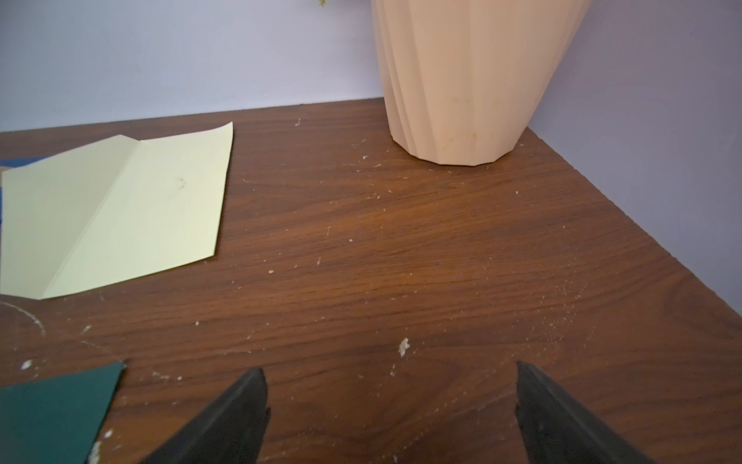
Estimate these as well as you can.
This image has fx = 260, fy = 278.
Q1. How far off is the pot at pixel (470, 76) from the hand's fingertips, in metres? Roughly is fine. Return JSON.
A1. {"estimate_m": 0.24}

